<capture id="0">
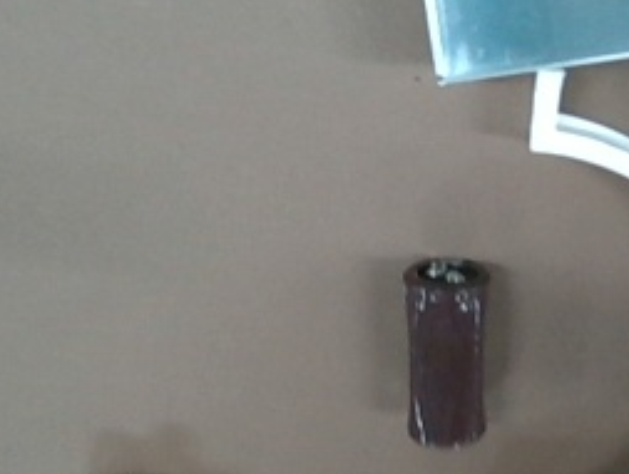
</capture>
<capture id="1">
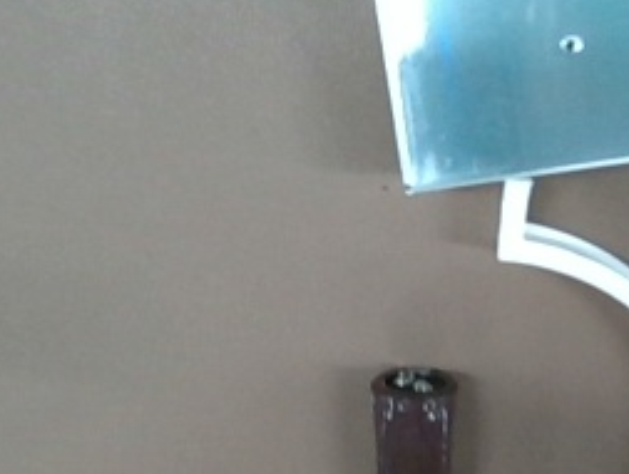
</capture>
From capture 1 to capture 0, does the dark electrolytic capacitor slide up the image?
Yes
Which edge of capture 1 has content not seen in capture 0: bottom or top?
Top
